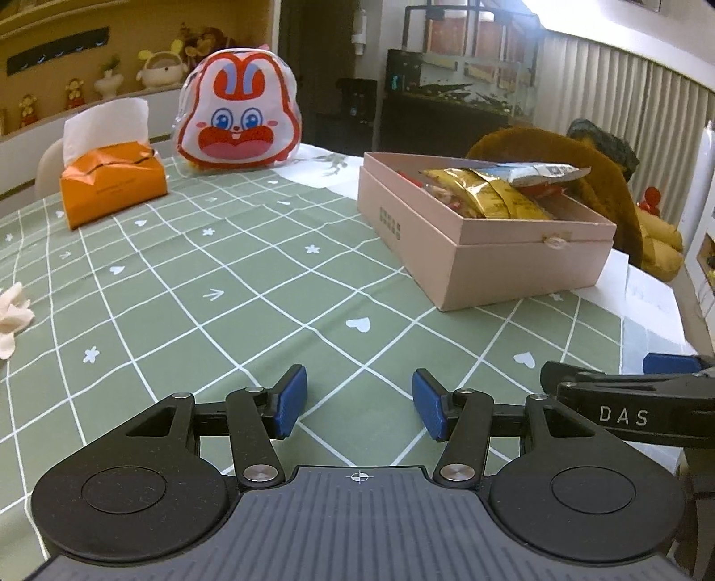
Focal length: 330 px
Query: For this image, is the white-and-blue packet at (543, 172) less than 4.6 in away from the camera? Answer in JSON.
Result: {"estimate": false}
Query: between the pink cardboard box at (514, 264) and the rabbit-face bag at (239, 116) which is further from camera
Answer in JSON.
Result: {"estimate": "rabbit-face bag"}
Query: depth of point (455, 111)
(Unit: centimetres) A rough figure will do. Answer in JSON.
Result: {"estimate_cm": 178}
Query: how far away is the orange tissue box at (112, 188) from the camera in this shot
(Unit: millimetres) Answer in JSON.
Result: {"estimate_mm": 325}
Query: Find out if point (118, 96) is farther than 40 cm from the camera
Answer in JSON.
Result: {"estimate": true}
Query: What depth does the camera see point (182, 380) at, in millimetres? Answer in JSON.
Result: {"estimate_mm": 158}
